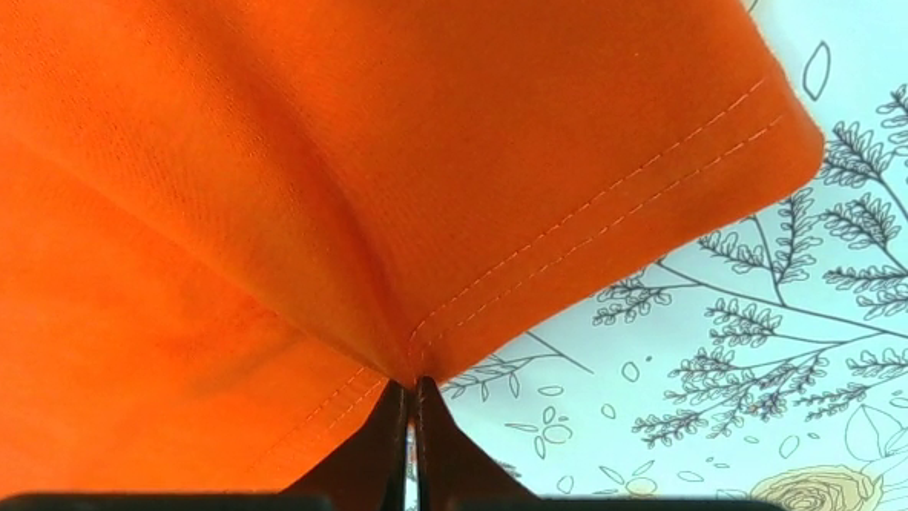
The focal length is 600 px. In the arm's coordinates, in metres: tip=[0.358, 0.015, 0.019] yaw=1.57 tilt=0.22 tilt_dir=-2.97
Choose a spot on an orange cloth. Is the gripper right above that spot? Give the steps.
Orange cloth: pixel (258, 177)
Going straight down, the gripper lands at: (413, 371)
Error right in the image ≈ -0.029 m
Error up in the image ≈ 0.057 m
Image right, in the arm's axes = (cos(yaw), sin(yaw)) = (cos(1.57), sin(1.57)) = (0.001, 1.000)
Image up, in the arm's axes = (-sin(yaw), cos(yaw)) = (-1.000, 0.001)
Move = error right × image right + error up × image up = -0.029 × (0.001, 1.000) + 0.057 × (-1.000, 0.001) = (-0.057, -0.029) m
New position = tip + move = (0.358, 0.015) + (-0.057, -0.029) = (0.301, -0.014) m
Length of the move = √((-0.057)² + (-0.029)²) = 0.064 m
Lined up (within 0.02 m)? 0.064 ≥ 0.02, so no
